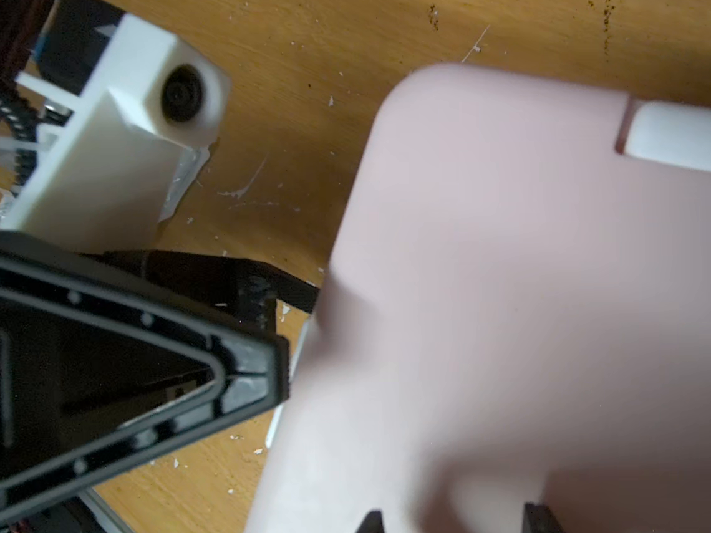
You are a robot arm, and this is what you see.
When the spot at pixel (103, 39) and the spot at pixel (327, 44) are compared by distance to the camera, the closer is the spot at pixel (103, 39).
In camera coordinates, the spot at pixel (686, 488) has a depth of 7.3 centimeters.
The camera sees the spot at pixel (650, 10) at a depth of 23.2 centimeters.
